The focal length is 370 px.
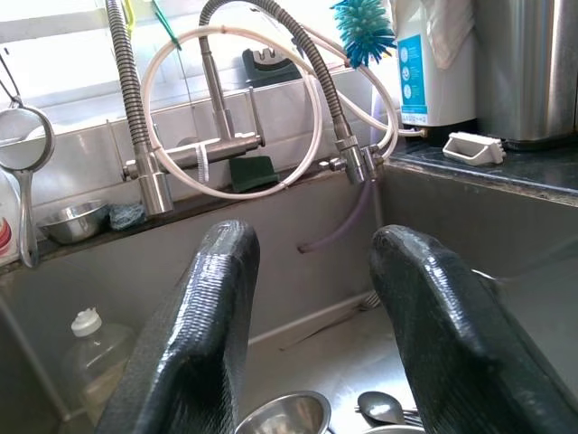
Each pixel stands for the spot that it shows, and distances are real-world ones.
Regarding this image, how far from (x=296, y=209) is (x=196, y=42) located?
250 millimetres

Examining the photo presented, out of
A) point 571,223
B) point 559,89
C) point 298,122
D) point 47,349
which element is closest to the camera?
point 571,223

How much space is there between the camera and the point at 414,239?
0.266 ft

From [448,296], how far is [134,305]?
0.469 metres

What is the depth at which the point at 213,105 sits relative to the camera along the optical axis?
0.460 meters

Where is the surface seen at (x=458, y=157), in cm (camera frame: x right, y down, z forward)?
(18.7, -6.3, 40.4)

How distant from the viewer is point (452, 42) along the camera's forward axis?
0.426 metres

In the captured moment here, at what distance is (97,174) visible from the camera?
0.466 m

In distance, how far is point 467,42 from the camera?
1.422 ft

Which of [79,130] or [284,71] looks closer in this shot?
[79,130]

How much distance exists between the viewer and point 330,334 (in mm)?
520

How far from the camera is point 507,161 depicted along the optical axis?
1.235ft

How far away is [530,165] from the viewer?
35.0 centimetres

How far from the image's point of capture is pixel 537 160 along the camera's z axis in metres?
0.359

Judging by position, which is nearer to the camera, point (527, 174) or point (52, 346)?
point (527, 174)

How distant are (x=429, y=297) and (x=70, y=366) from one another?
1.436ft

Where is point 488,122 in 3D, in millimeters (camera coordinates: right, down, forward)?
(238, -111, 435)

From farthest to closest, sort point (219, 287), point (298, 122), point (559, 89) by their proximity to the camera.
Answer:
point (298, 122)
point (559, 89)
point (219, 287)

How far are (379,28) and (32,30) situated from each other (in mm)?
404

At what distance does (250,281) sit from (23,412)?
0.455 meters

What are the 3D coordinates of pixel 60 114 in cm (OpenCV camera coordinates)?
(-32.2, -13.7, 49.3)

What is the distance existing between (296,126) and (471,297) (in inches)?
19.69

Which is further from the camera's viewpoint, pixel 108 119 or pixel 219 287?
pixel 108 119
